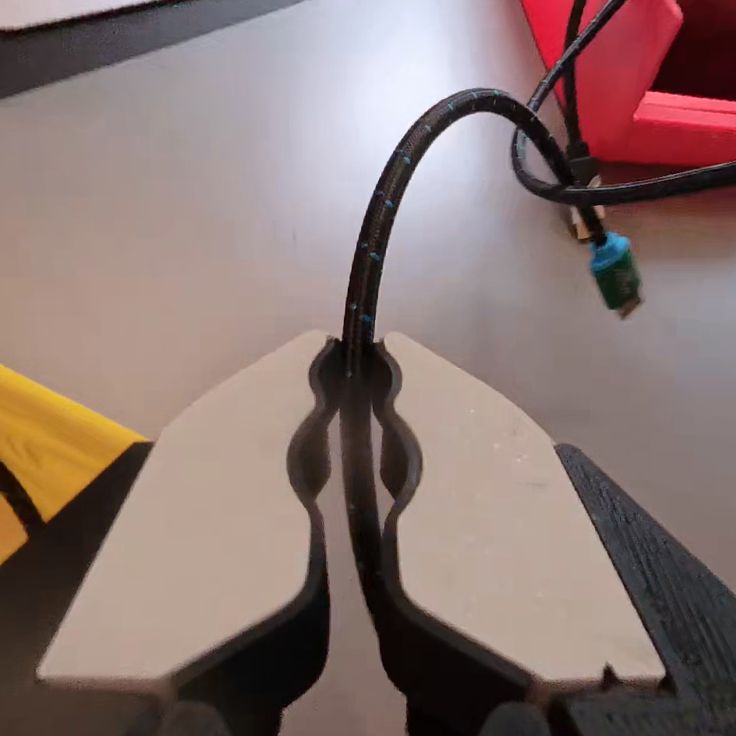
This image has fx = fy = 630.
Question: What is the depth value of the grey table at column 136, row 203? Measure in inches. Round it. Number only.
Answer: 12

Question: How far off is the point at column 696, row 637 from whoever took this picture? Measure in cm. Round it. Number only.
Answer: 7

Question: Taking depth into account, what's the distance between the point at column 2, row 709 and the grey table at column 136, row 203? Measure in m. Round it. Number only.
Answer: 0.29

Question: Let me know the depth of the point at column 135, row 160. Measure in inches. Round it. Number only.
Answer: 13

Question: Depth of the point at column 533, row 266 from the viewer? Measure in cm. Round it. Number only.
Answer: 37

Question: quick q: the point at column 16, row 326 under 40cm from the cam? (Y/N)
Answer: Y

